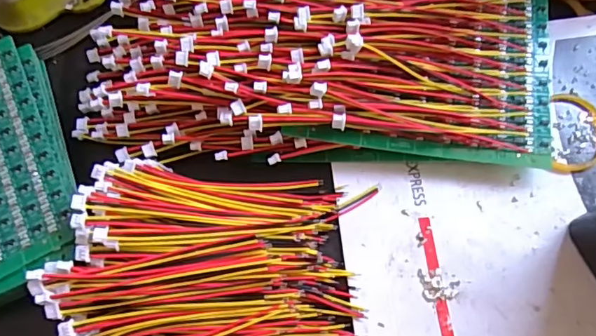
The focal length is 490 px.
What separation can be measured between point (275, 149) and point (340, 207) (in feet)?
0.107

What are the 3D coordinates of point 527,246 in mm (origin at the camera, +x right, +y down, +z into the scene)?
(83, 28, 175)

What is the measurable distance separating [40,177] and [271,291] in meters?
0.091

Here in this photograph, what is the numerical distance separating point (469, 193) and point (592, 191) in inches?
1.79

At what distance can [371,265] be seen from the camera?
0.580 ft

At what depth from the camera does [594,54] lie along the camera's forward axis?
0.195m

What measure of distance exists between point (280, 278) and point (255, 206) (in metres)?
0.028

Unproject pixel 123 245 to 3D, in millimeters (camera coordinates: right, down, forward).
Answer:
(-57, 25, 166)

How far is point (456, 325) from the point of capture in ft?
0.551

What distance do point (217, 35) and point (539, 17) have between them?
0.425ft

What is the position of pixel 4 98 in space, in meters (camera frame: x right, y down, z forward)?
(-0.111, -0.027, 0.192)

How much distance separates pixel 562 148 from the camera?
185 mm

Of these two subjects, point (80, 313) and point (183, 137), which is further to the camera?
point (183, 137)

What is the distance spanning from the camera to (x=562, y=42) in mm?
199

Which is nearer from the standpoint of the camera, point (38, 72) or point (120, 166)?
point (120, 166)

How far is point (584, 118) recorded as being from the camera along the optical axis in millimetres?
188

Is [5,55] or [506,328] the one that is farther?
[5,55]

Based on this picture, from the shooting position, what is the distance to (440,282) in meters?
0.173

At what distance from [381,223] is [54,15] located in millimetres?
169

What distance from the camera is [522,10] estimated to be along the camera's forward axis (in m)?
0.195

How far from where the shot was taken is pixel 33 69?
0.199 metres
